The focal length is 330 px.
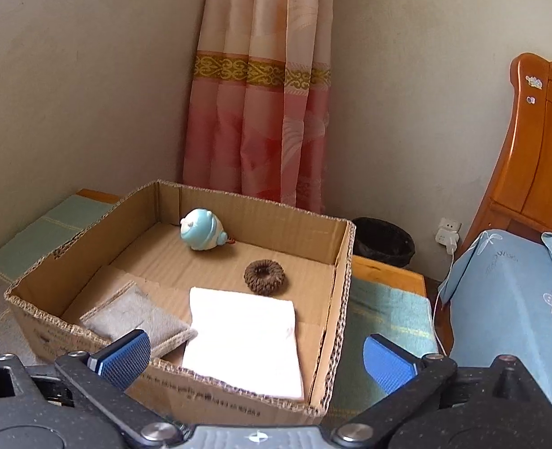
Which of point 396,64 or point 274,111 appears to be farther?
point 396,64

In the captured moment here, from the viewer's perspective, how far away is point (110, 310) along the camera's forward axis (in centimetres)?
26.1

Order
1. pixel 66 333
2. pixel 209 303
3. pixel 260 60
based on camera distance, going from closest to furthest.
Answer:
pixel 66 333 < pixel 209 303 < pixel 260 60

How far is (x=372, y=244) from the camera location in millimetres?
1192

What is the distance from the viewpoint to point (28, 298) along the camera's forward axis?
21.8 cm

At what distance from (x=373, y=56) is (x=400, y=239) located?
2.126ft

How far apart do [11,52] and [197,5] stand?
518mm

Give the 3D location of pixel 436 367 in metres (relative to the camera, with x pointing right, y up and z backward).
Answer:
(0.046, -0.039, -0.080)

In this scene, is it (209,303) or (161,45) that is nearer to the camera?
(209,303)

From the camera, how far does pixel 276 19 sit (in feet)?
2.202

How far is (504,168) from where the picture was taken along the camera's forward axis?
0.848 meters

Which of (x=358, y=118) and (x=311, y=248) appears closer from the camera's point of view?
(x=311, y=248)

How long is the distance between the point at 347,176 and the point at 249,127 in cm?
51.8

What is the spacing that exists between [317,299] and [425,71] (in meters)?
0.965

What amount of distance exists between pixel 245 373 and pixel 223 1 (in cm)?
79.1

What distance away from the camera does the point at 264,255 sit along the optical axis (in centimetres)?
39.7

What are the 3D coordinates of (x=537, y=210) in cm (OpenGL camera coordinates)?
(85.0, 7.2, -83.8)

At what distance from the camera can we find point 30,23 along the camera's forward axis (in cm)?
29.2

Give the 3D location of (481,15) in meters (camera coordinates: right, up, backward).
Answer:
(0.692, 0.719, -0.795)

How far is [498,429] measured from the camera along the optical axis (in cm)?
4.6

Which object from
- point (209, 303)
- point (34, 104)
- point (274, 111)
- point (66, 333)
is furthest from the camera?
point (274, 111)

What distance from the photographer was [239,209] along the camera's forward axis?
1.299 ft

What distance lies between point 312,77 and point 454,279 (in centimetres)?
77.8
